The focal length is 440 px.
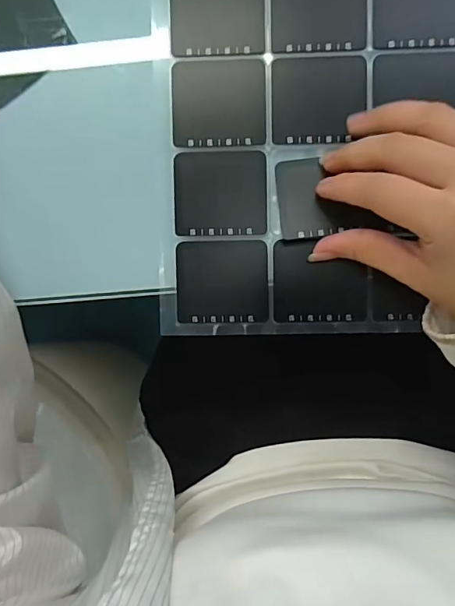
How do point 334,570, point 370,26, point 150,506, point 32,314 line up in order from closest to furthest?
point 334,570 < point 370,26 < point 150,506 < point 32,314

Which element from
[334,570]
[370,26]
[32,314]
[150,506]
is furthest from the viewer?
[32,314]

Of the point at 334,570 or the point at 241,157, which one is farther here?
the point at 241,157

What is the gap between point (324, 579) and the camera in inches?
8.70

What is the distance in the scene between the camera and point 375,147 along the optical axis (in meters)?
0.219

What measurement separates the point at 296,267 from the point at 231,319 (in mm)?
51

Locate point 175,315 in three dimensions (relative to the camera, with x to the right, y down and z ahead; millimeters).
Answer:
(-31, 8, 274)

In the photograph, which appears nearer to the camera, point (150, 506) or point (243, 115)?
point (243, 115)

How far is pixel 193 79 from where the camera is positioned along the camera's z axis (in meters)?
0.270

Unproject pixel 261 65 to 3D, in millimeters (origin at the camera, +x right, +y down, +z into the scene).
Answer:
(21, -140, 267)

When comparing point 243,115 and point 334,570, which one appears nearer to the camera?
point 334,570

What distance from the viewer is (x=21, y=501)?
0.295 m

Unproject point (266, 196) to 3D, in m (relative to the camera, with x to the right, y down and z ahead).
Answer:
(0.024, -0.063, 0.268)

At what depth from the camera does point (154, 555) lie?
0.244 metres

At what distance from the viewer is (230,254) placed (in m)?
0.272

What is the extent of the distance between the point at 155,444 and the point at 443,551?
25.9 cm

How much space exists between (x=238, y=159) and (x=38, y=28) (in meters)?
0.145

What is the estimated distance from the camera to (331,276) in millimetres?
264

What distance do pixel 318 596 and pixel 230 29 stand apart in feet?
1.036

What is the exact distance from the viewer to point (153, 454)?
1.307 feet

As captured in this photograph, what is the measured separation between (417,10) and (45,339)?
2.160 feet

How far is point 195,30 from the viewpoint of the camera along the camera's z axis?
270 millimetres

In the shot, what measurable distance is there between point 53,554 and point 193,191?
256 millimetres
